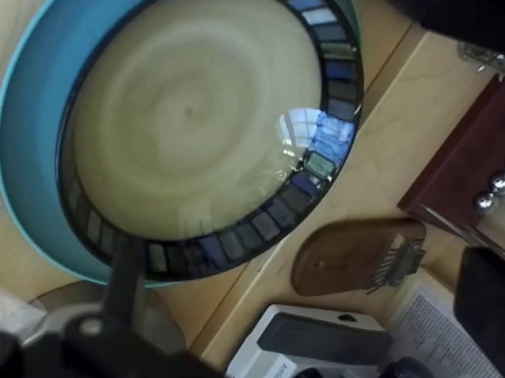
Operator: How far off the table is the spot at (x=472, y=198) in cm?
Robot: Approx. 2.6 centimeters
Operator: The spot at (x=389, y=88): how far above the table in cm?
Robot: Approx. 0.0 centimeters
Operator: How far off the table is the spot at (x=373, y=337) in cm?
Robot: Approx. 4.3 centimeters
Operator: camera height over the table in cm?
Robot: Approx. 31.4 centimeters
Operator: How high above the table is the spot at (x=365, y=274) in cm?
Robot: Approx. 1.6 centimeters
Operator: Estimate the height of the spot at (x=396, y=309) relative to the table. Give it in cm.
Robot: Approx. 2.0 centimeters
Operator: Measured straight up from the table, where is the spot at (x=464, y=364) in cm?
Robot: Approx. 10.8 centimeters
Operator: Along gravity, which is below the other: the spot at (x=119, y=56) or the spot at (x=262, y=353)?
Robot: The spot at (x=119, y=56)
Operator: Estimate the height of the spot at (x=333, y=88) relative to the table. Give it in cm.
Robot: Approx. 3.8 centimeters
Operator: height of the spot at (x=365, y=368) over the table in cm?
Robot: Approx. 4.7 centimeters
